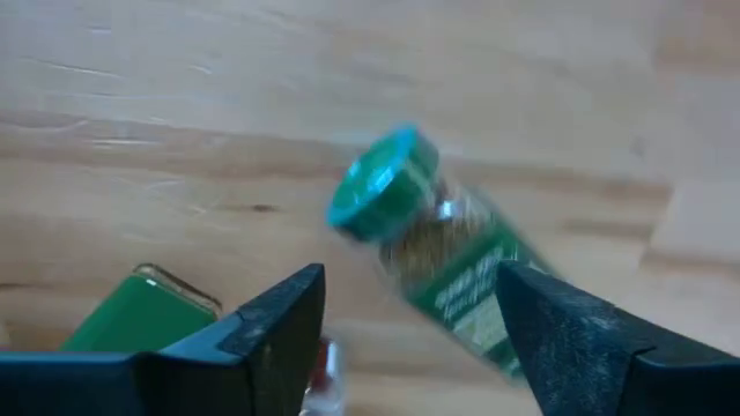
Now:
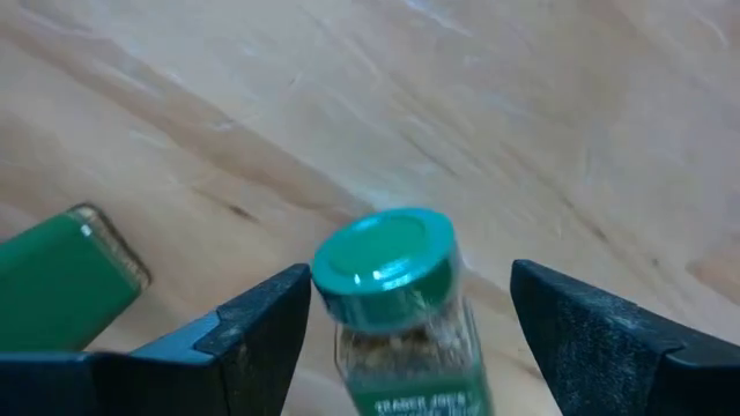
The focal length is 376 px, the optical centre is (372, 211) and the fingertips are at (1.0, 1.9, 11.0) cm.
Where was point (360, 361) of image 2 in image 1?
[404, 271]
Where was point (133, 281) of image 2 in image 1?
[208, 310]
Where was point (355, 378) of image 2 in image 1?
[408, 287]
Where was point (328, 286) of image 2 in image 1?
[340, 218]
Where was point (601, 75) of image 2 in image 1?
out of view
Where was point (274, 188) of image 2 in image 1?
[279, 174]
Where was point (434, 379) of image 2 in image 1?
[469, 248]
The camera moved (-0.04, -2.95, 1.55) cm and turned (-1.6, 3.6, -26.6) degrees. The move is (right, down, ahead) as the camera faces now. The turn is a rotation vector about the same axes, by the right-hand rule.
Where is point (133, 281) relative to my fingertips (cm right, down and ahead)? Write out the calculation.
Match in image 1: (208, 310)
Lens distortion: small
Without the rotation = (208, 310) rotated by (1.6, -3.6, 26.6) degrees = (155, 211)
Parallax in y = 211 - 281 = -70 px
Pixels from centre = 211 - 211 = 0 px
Depth = (focal length × move down - pixels from centre × move ahead) / parallax = (376 × (-2.95) - 0 × 1.55) / (-70) = (-1109.2 - 0) / (-70) = -1109.2 / (-70) = 15.8 cm
Right of the camera = (x - centre x) × depth / focal length = (133 - 372) × 15.8 / 376 = -10.0 cm
Down from the camera = (y - centre y) × depth / focal length = (281 - 211) × 15.8 / 376 = 2.9 cm
From the fingertips = (right, down, depth) - fingertips = (-10.0, 2.9, 15.8) - (1.0, 1.9, 11.0) = (-11.0, 1.0, 4.8) cm
Between the fingers? no
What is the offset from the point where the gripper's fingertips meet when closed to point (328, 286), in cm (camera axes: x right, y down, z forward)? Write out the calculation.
Match in image 1: (340, 218)
Lens distortion: small
Without the rotation = (340, 218) rotated by (1.6, -3.6, 26.6) degrees = (320, 187)
Parallax in y = 187 - 286 = -99 px
Pixels from centre = 187 - 211 = -24 px
Depth = (focal length × move down - pixels from centre × move ahead) / parallax = (376 × (-2.95) - (-24) × 1.55) / (-99) = (-1109.2 - (-37.2)) / (-99) = -1072 / (-99) = 10.8 cm
Right of the camera = (x - centre x) × depth / focal length = (328 - 372) × 10.8 / 376 = -1.3 cm
Down from the camera = (y - centre y) × depth / focal length = (286 - 211) × 10.8 / 376 = 2.2 cm
From the fingertips = (right, down, depth) - fingertips = (-1.3, 2.2, 10.8) - (1.0, 1.9, 11.0) = (-2.3, 0.3, -0.2) cm
Between the fingers? maybe
